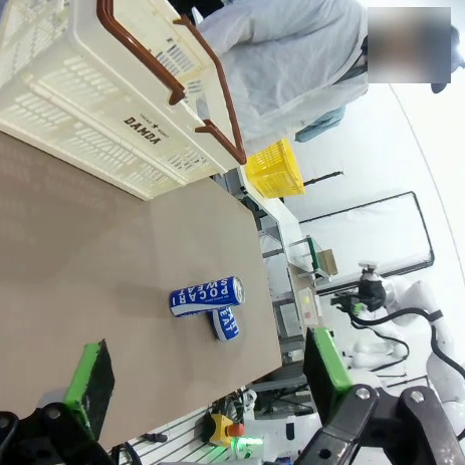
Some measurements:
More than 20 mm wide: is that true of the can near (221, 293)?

Yes

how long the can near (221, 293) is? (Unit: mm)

Around 137 mm

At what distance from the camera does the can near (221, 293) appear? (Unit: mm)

Around 617 mm

